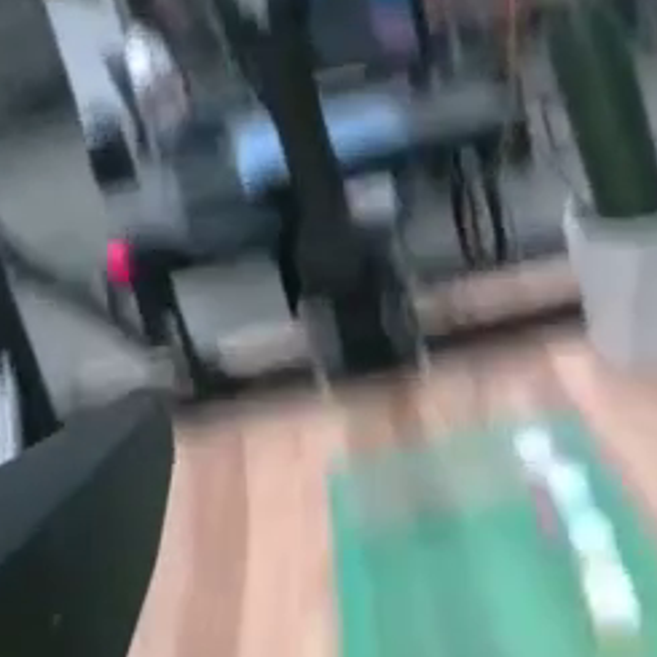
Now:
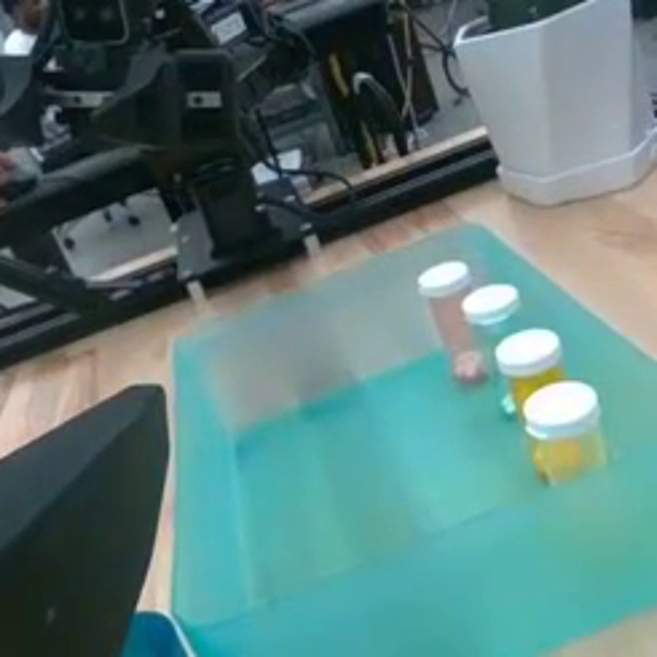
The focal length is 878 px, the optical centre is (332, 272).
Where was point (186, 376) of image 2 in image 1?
[334, 500]
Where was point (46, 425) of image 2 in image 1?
[204, 495]
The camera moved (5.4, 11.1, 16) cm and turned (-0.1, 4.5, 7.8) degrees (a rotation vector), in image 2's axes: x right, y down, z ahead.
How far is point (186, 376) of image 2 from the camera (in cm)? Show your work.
Match in image 1: (334, 500)
Lens distortion: small
Corrected for the turn = (334, 500) rotated by (0.1, -4.5, -7.8) degrees = (296, 501)
Shift in y = 501 - 376 = 125 px
Pixels from centre = 501 - 272 = 229 px
Depth = (focal length × move down - pixels from centre × move ahead) / shift = (878 × 11.1 - 229 × 16) / 125 = (9745.8 - 3664) / 125 = 6081.8 / 125 = 48.7 cm
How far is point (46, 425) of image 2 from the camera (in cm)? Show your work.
Match in image 1: (204, 495)
Lens distortion: small
Corrected for the turn = (204, 495) rotated by (0.1, -4.5, -7.8) degrees = (165, 517)
Shift in x = 165 - 46 = 119 px
Pixels from centre = 165 - 332 = -167 px
Depth = (focal length × move right - pixels from centre × move ahead) / shift = (878 × 5.4 - (-167) × 16) / 119 = (4741.2 - (-2672)) / 119 = 7413.2 / 119 = 62.3 cm
